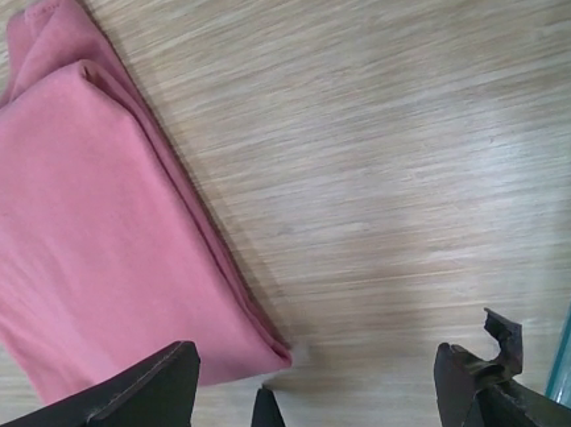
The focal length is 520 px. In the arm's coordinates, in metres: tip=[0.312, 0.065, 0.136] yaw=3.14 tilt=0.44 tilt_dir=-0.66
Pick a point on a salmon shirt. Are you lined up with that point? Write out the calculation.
Salmon shirt: pixel (71, 224)
Going straight down, the gripper lands at: (409, 186)
Gap right in the picture ~ -0.191 m
Gap up in the picture ~ -0.042 m
Picture right, in the arm's axes = (cos(yaw), sin(yaw)) = (cos(3.14), sin(3.14)) = (-1.000, 0.002)
Picture up, in the arm's axes = (-sin(yaw), cos(yaw)) = (-0.002, -1.000)
Move = gap right * picture right + gap up * picture up = -0.191 * (-1.000, 0.002) + (-0.042) * (-0.002, -1.000) = (0.191, 0.042) m
Target = tip + move = (0.312, 0.065) + (0.191, 0.042) = (0.503, 0.107) m
Distance to move = sqrt(0.191**2 + 0.042**2) = 0.196 m
Lined up (within 0.02 m)? 0.196 >= 0.02, so no
